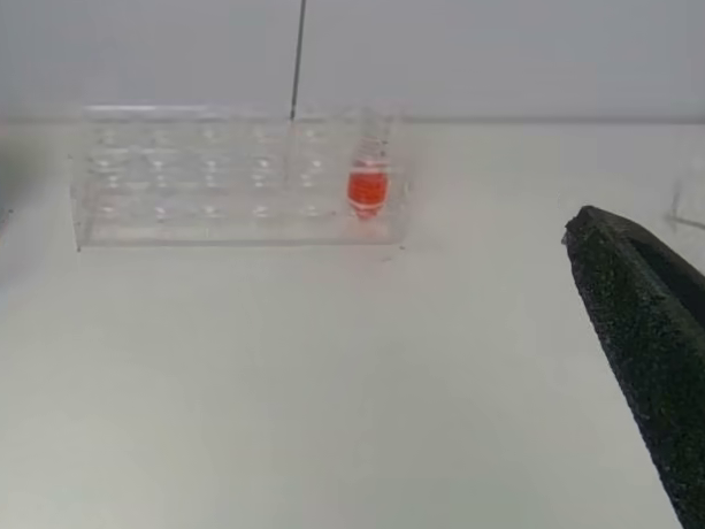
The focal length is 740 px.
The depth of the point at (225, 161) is 591 mm.
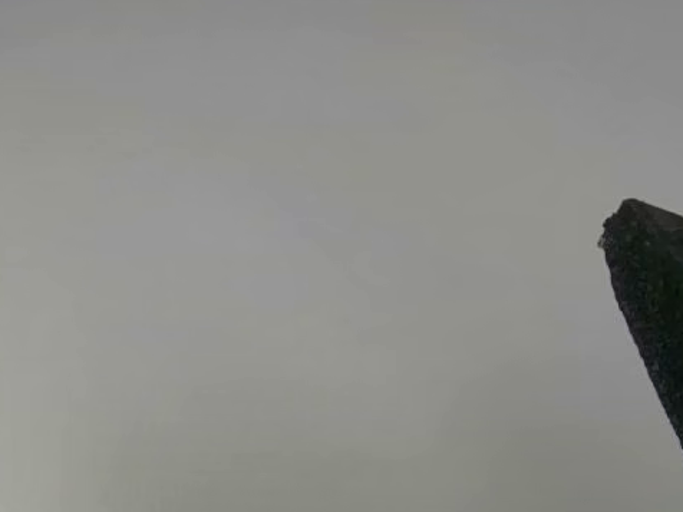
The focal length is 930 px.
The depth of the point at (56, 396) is 255 mm.
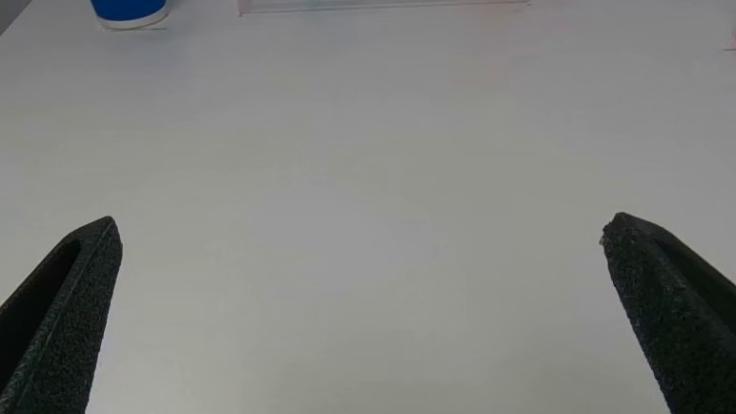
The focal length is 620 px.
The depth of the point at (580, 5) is 514 mm.
